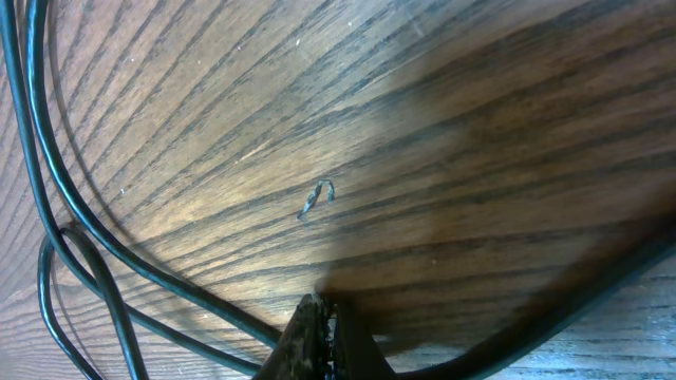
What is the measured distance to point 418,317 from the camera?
0.085 metres

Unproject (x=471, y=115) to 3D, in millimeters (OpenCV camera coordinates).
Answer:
(26, -14, 65)

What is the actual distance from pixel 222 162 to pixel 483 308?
77mm

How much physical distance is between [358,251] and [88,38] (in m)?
0.106

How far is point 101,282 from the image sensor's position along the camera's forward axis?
140 mm

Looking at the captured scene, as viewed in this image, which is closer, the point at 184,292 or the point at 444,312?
the point at 444,312

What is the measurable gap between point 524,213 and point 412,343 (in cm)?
4.6

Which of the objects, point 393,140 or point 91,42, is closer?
point 393,140

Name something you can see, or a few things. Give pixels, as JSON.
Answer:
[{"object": "cable", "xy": [160, 268]}]

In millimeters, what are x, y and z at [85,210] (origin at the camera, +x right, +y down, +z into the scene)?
(-103, 9, 139)

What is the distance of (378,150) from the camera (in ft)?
0.247

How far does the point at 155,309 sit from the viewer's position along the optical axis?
5.70 inches

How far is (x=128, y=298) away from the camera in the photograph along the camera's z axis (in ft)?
0.502

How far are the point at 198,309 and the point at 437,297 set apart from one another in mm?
93

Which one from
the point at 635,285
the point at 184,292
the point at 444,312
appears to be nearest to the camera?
the point at 635,285

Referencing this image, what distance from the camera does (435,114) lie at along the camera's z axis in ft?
0.221

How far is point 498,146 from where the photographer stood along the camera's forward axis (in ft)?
0.211

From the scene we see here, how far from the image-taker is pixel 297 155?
85 mm
